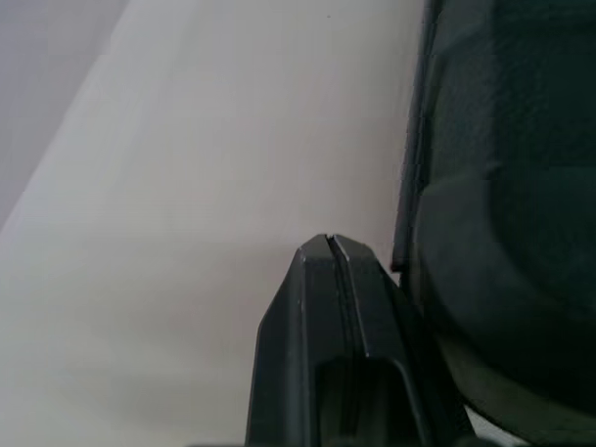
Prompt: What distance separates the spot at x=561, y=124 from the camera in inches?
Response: 2.4 inches

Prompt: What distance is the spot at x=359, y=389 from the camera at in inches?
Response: 2.4 inches

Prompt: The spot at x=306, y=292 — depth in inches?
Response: 2.6 inches

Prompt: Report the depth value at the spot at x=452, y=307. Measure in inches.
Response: 2.6 inches

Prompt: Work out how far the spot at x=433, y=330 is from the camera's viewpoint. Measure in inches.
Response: 2.7 inches

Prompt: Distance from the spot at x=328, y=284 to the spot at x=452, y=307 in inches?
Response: 0.8 inches

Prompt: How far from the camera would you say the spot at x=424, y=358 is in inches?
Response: 2.4 inches

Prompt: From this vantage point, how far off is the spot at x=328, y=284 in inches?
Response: 2.7 inches

